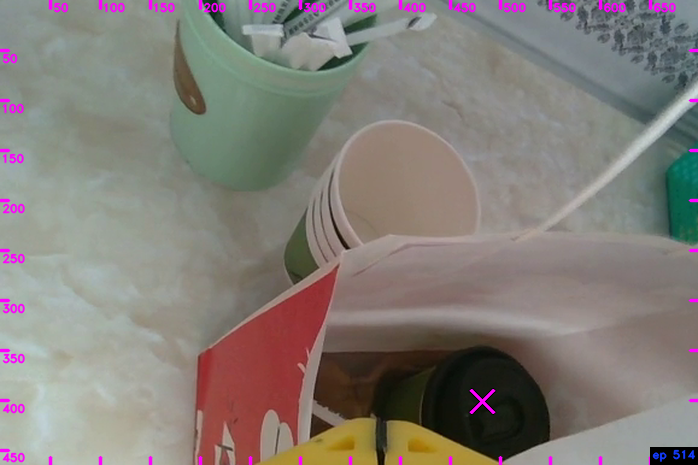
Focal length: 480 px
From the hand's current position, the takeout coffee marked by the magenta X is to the right.
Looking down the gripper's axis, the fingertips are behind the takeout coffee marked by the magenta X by 5.7 inches.
